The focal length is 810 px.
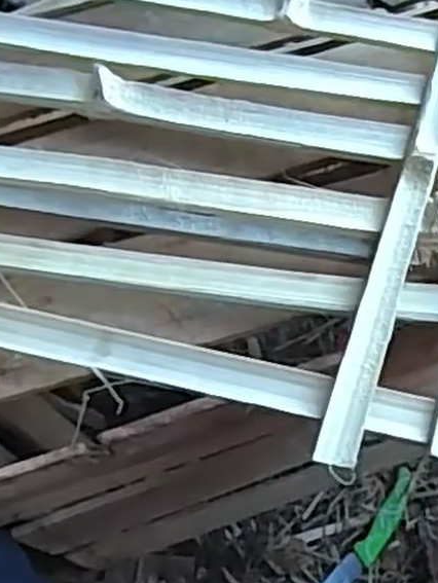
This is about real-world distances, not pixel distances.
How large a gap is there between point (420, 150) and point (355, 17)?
0.132 m

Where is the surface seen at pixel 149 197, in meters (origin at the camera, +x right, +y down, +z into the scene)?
(-0.044, -0.062, 0.538)

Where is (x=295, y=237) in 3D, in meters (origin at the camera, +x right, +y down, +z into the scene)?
(0.049, -0.035, 0.508)

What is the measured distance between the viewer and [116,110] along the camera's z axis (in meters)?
0.568

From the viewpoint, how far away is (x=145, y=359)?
1.611ft

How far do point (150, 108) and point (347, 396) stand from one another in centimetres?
25.4

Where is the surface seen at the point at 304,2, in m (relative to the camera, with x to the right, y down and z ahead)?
(0.062, -0.207, 0.567)

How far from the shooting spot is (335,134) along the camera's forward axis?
1.762 ft

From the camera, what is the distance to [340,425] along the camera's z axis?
0.431 m

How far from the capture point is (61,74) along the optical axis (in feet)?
1.939

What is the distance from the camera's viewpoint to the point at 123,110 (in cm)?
56.9

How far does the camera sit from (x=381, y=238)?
1.569 feet

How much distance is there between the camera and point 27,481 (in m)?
0.525

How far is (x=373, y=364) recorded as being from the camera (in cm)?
44.3
